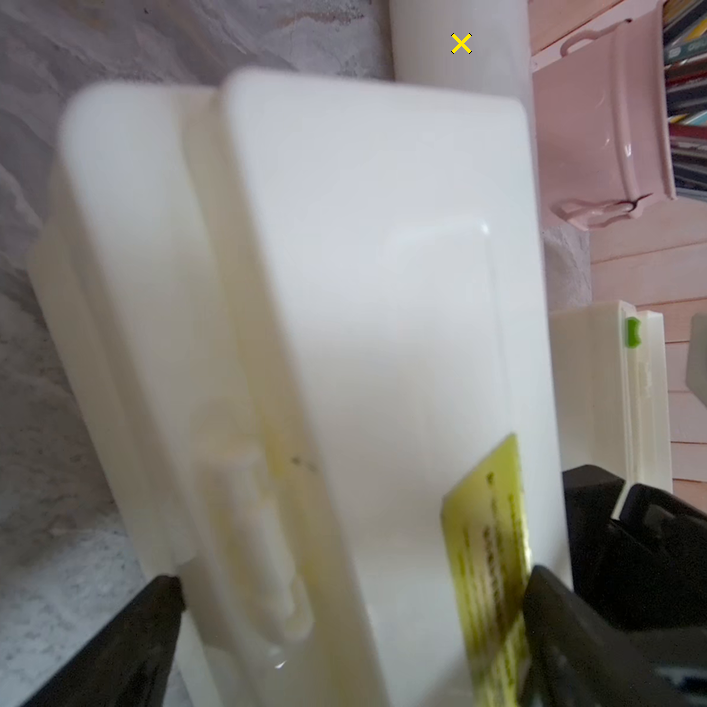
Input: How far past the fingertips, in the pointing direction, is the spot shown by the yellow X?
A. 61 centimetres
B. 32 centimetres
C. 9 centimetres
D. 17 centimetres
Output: D
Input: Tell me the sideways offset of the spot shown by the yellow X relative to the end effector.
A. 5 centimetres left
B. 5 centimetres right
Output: B
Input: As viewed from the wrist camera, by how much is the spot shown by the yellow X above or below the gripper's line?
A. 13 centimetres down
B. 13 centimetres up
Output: B
